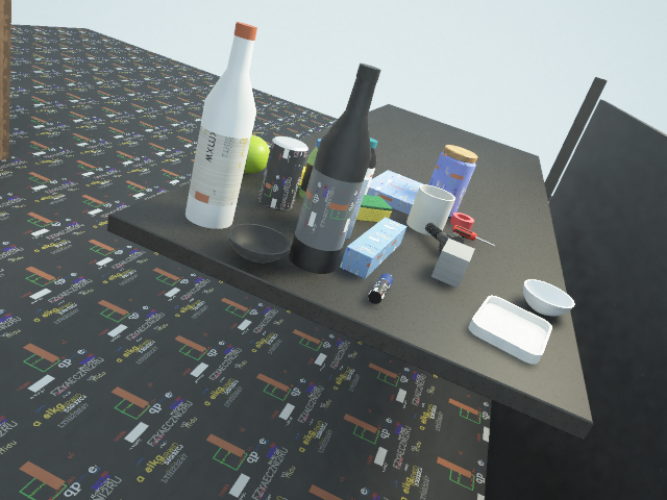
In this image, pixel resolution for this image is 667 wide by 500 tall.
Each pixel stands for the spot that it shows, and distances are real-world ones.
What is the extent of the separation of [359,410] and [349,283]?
98.4 cm

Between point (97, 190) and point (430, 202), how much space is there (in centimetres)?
198.7

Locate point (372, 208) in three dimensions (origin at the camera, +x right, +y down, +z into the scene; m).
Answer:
(0.076, -0.081, 1.034)

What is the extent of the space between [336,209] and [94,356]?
1.133 m

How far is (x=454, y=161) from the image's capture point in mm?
1143

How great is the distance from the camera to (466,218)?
1.193 meters

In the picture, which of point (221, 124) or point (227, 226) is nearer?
point (221, 124)

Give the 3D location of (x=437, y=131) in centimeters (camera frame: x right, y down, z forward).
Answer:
(42.4, -48.3, 216.0)

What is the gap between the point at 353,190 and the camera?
0.746 m

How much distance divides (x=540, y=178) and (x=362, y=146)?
1.377m

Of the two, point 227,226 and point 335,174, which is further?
point 227,226

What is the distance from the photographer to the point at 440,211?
41.30 inches

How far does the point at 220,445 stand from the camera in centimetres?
139.8

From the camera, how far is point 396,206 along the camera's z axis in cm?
115.1

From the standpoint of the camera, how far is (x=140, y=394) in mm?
1476

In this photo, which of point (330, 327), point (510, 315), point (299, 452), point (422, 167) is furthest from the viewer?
point (422, 167)

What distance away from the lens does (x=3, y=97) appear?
2.387 meters
